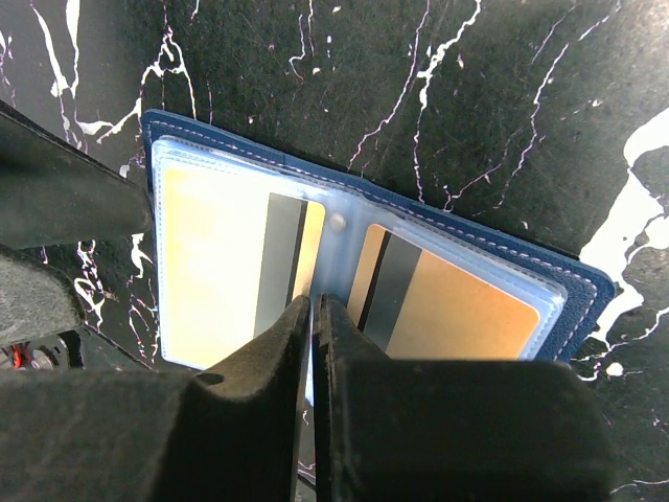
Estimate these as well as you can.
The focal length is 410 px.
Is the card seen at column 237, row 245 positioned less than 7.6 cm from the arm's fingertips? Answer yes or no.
Yes.
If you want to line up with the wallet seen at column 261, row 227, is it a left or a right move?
left
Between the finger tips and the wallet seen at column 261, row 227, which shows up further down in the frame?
The finger tips.
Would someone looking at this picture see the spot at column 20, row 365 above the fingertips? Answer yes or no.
No.
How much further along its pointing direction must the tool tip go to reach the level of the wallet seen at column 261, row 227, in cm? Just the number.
1.4
